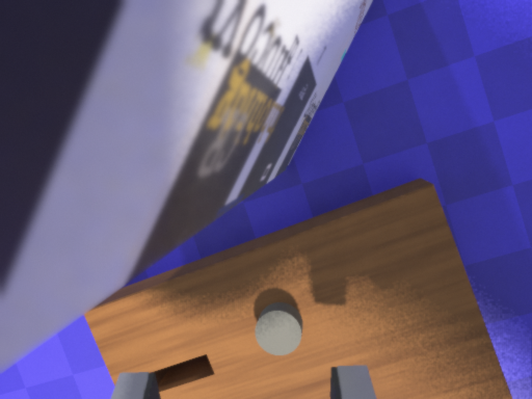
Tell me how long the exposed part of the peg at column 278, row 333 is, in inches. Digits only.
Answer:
0.3
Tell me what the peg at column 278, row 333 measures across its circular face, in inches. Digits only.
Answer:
0.6
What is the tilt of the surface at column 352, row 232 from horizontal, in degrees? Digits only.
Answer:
0
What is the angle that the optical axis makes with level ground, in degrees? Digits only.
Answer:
79
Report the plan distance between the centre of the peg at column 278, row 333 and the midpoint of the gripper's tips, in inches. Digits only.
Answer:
0.3
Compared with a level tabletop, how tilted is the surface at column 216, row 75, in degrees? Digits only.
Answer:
90
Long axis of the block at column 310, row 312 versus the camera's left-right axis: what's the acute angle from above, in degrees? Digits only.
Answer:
22
